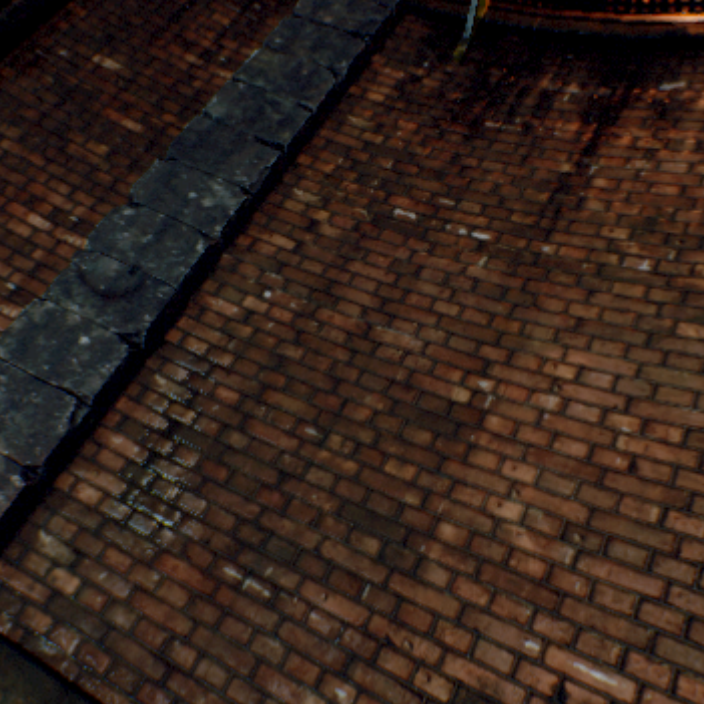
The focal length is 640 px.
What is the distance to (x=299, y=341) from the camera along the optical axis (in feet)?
11.8

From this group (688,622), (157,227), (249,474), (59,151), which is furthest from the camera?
(59,151)

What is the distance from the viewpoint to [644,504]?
2565 mm

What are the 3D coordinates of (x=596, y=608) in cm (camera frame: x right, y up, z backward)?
(94, -97, -244)

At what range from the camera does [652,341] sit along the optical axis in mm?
2946

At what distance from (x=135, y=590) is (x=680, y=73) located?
4301 millimetres

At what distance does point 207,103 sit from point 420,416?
2.61 m

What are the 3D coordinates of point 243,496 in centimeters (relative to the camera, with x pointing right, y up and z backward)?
(-51, -69, -323)

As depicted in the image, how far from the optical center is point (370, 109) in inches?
174

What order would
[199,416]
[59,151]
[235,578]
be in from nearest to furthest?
[235,578] → [199,416] → [59,151]

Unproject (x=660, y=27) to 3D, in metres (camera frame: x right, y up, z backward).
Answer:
(2.09, 2.20, -4.02)

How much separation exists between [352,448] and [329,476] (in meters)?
0.17

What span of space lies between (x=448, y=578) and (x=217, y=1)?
14.9 ft

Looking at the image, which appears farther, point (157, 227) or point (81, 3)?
point (81, 3)

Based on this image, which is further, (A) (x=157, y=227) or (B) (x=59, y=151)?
(B) (x=59, y=151)

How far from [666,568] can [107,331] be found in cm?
292

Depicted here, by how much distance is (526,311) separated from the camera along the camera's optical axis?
3.31 meters

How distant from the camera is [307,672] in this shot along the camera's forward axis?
8.99 ft

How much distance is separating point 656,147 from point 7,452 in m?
3.87

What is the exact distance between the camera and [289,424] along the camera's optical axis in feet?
11.0

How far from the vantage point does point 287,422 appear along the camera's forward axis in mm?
3375

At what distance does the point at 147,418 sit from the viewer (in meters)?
3.54
